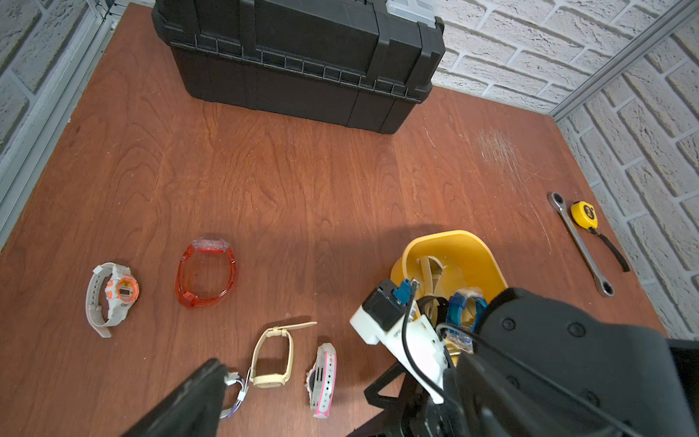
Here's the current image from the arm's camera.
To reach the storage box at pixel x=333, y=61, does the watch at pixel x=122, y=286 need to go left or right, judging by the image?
right
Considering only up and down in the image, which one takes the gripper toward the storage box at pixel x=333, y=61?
up
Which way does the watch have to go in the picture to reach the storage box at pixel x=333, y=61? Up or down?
up
